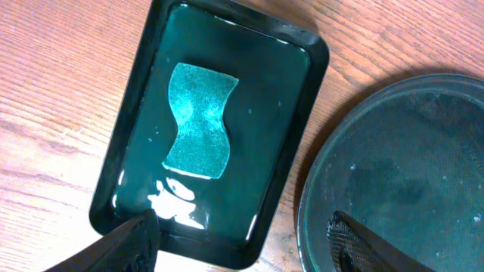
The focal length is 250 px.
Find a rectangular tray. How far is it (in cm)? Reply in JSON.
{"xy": [284, 59], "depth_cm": 29.0}
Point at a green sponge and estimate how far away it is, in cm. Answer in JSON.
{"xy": [200, 87], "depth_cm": 26.1}
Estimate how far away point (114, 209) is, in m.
0.283
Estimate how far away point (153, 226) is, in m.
0.094
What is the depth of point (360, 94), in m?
0.309
